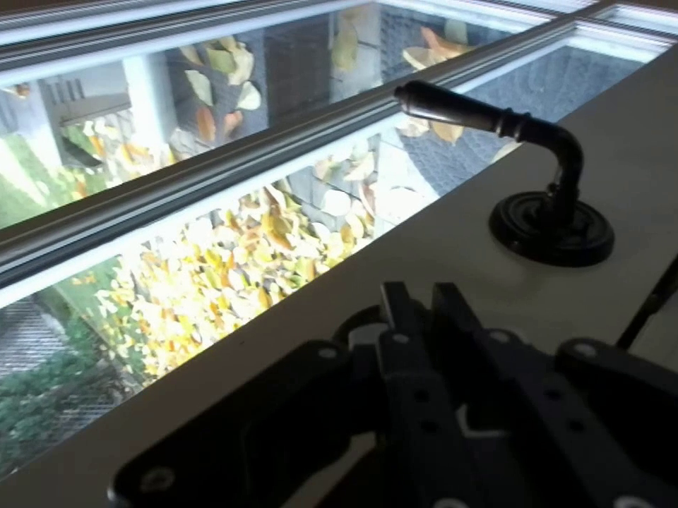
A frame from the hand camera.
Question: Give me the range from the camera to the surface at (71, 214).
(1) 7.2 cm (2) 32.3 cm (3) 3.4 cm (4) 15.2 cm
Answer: 2

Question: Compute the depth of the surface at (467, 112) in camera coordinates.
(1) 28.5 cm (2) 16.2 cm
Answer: 1

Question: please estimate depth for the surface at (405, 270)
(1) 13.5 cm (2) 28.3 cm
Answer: 2

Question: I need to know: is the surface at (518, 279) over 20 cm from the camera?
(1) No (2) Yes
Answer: 2

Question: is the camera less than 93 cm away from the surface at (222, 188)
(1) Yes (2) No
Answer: 1

